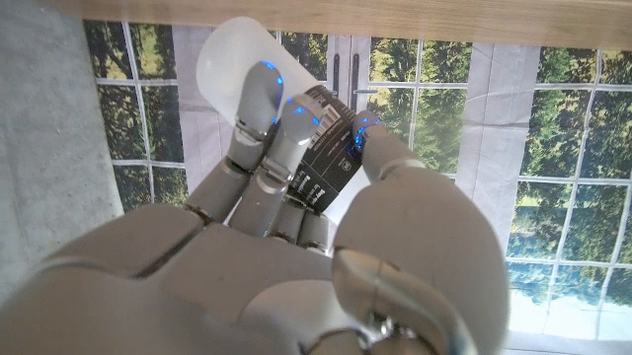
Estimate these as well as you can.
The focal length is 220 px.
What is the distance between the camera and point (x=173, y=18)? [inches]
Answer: 19.2 in
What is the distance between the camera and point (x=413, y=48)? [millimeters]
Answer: 509 mm
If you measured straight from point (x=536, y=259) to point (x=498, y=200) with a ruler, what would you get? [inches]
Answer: 7.1 in
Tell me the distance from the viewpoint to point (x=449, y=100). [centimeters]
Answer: 52.3 cm
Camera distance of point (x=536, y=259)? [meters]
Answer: 0.567 m
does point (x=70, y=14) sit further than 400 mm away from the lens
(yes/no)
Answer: Yes
